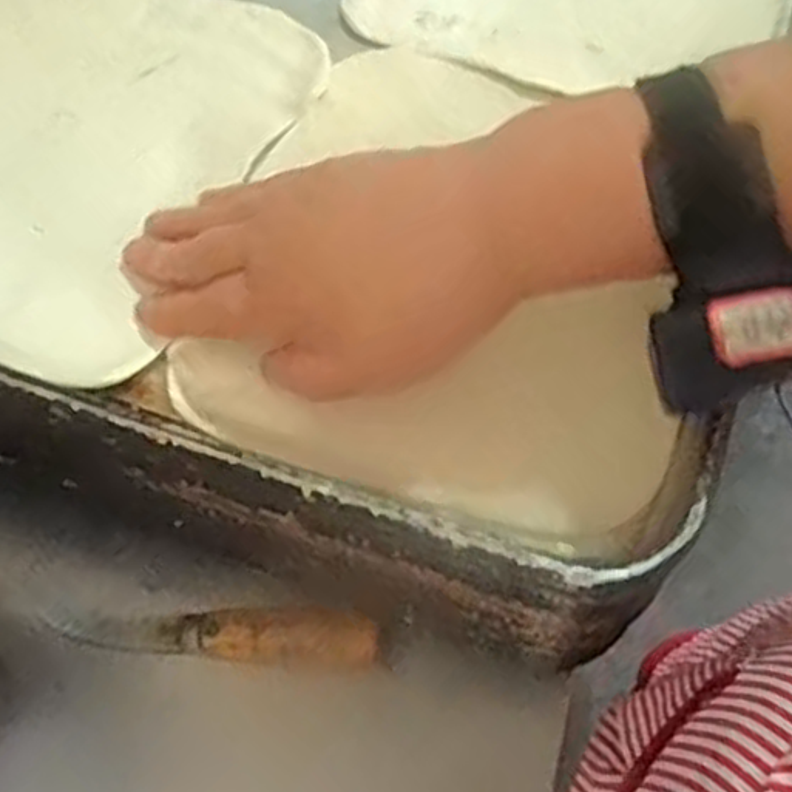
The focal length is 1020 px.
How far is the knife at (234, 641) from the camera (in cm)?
48.6
